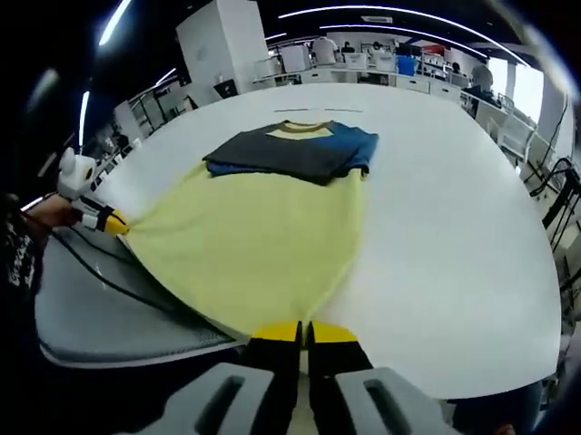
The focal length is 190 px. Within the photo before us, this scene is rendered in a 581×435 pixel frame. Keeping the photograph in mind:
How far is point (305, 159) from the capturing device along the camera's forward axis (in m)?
0.28

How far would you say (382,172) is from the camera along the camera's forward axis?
0.822 ft

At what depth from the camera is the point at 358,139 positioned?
311 mm

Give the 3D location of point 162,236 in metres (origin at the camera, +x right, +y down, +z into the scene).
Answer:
(-0.177, 0.006, 0.199)

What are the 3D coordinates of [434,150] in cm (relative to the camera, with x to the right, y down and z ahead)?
(25.6, -15.5, 27.8)

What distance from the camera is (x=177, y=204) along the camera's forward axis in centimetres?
24.3

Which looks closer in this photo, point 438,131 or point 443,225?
point 443,225

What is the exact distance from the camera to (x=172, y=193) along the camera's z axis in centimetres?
26.9

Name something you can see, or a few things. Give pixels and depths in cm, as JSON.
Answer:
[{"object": "shirt", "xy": [250, 239], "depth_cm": 17.6}]

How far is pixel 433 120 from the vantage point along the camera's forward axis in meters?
0.38

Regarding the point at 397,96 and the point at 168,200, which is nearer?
the point at 168,200

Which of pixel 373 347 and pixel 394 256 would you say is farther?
pixel 394 256

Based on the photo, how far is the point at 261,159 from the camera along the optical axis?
306 mm

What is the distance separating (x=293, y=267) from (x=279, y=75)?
9.065 feet

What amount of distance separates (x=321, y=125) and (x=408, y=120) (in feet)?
0.81

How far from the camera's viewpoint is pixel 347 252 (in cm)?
16.2

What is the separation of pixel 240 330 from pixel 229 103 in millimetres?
1217

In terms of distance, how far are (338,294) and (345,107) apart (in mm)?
551
